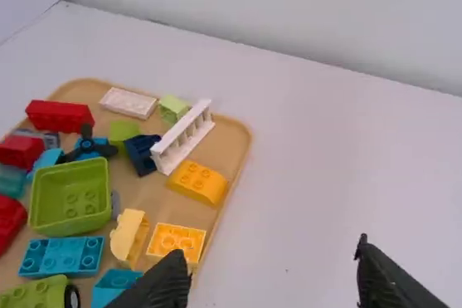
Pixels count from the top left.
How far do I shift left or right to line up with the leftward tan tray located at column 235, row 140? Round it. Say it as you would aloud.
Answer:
Left by five centimetres
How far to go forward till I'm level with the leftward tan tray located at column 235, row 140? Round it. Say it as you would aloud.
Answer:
Thirty centimetres
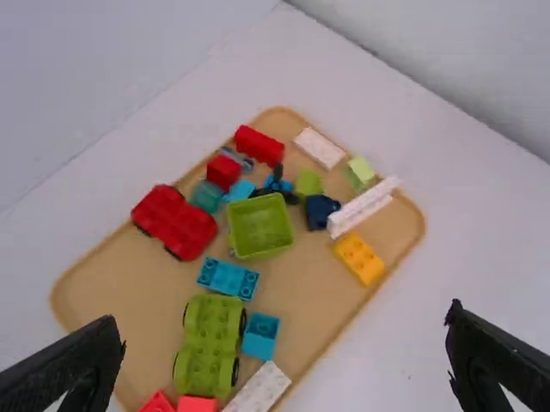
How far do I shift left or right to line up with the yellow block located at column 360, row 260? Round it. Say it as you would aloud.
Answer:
Right by nine centimetres
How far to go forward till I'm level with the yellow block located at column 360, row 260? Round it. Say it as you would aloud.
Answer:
Twenty-four centimetres
